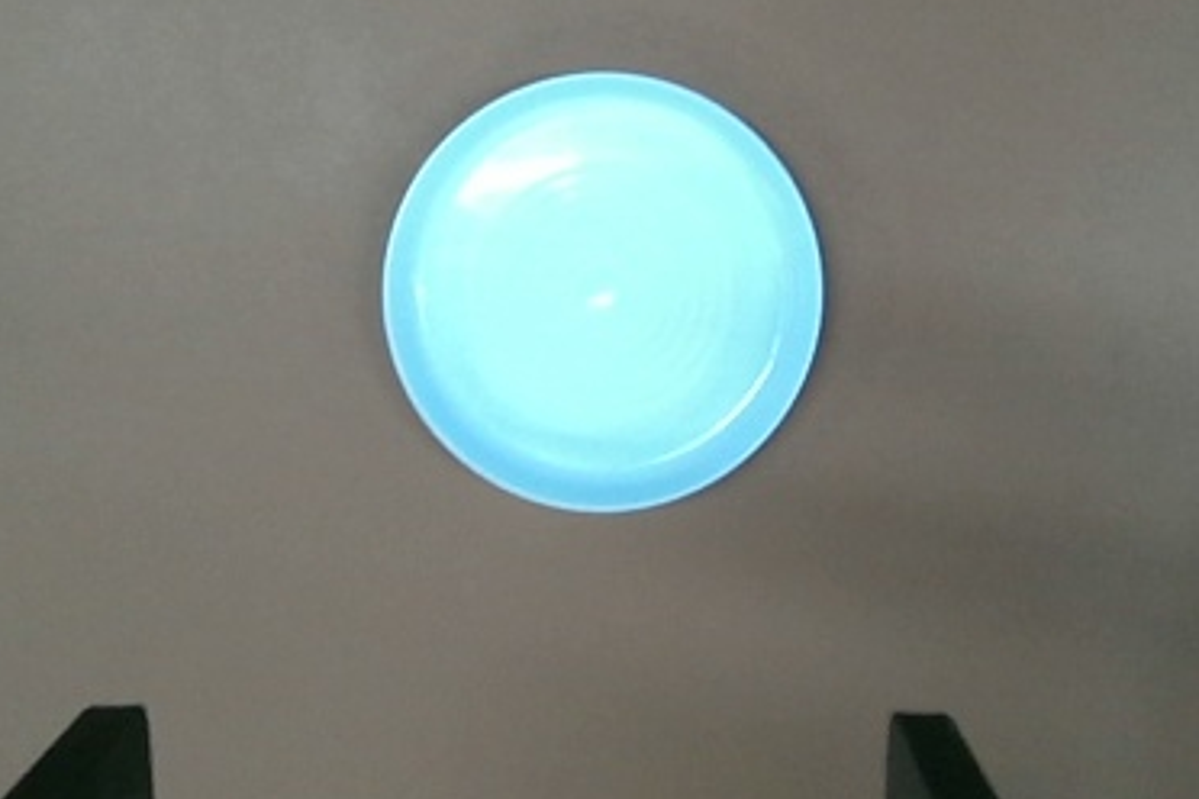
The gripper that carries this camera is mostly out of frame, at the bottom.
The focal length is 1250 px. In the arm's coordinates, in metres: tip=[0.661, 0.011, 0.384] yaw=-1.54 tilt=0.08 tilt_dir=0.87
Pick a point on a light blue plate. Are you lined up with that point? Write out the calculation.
Light blue plate: pixel (604, 262)
Going straight down, the gripper lands at: (625, 420)
Offset right in the picture ≈ -0.008 m
Offset up in the picture ≈ 0.068 m
Picture right, in the arm's axes = (cos(yaw), sin(yaw)) = (cos(-1.54), sin(-1.54)) = (0.031, -1.000)
Picture up, in the arm's axes = (-sin(yaw), cos(yaw)) = (1.000, 0.031)
Move = offset right × picture right + offset up × picture up = -0.008 × (0.031, -1.000) + 0.068 × (1.000, 0.031) = (0.068, 0.010) m
New position = tip + move = (0.661, 0.011) + (0.068, 0.010) = (0.729, 0.021) m
Length of the move = √(0.068² + 0.010²) = 0.069 m
Lined up (within 0.02 m)? 0.069 ≥ 0.02, so no
